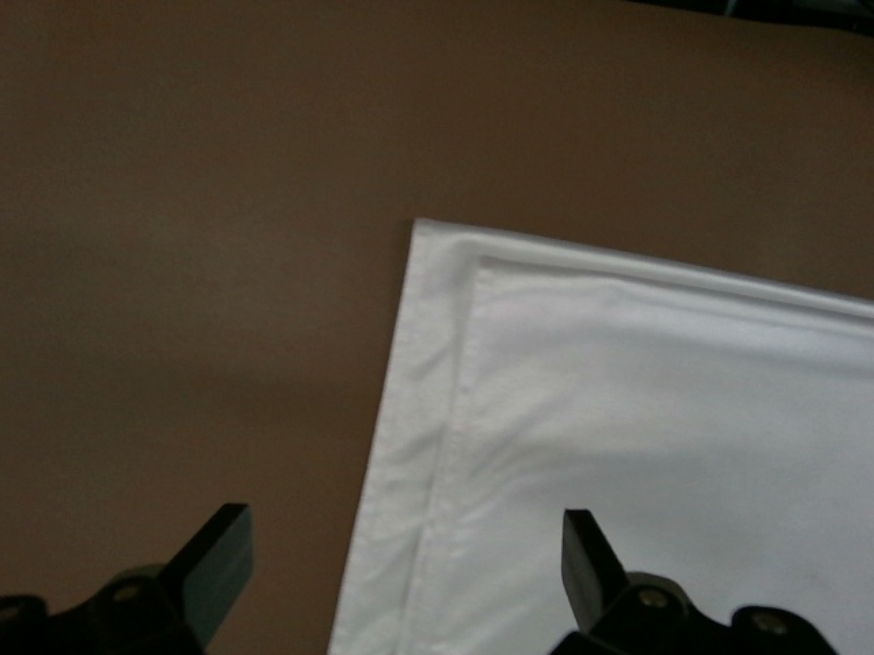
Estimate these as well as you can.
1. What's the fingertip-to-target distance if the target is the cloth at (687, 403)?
~9.0 inches.
